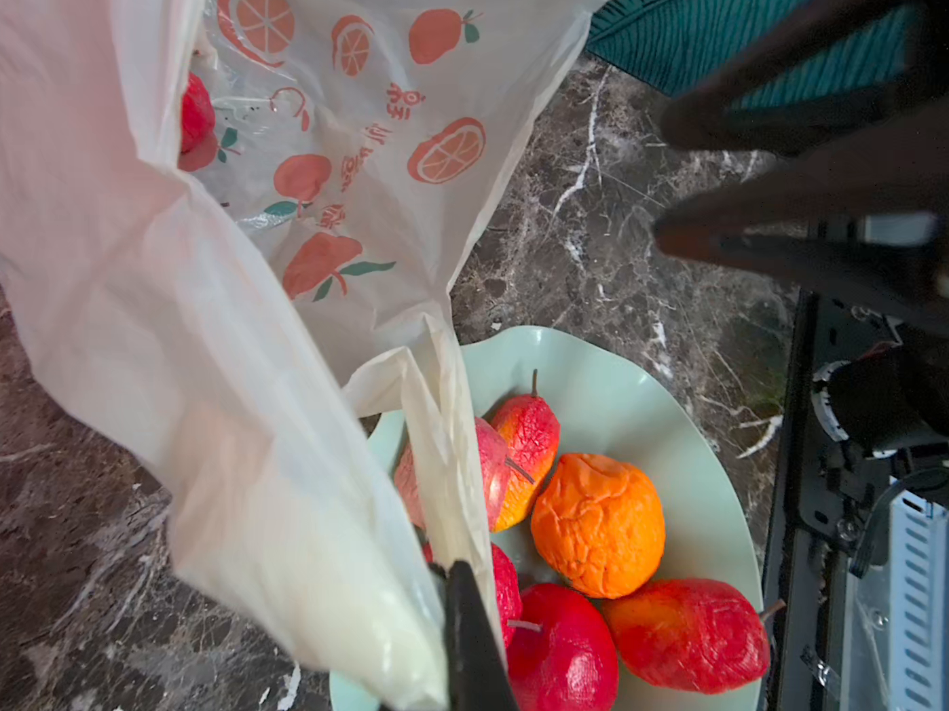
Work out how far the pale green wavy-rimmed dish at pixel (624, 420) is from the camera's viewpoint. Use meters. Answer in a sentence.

The pale green wavy-rimmed dish at pixel (624, 420) is at a depth of 0.28 m.

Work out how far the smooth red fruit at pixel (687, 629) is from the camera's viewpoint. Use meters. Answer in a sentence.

The smooth red fruit at pixel (687, 629) is at a depth of 0.21 m.

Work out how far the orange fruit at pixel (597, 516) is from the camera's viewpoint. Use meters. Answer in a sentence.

The orange fruit at pixel (597, 516) is at a depth of 0.23 m.

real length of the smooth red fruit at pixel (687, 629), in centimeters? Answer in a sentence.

The span of the smooth red fruit at pixel (687, 629) along its longest direction is 7 cm.

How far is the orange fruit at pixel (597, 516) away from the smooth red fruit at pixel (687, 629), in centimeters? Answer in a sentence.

As the crow flies, the orange fruit at pixel (597, 516) to the smooth red fruit at pixel (687, 629) is 6 cm.

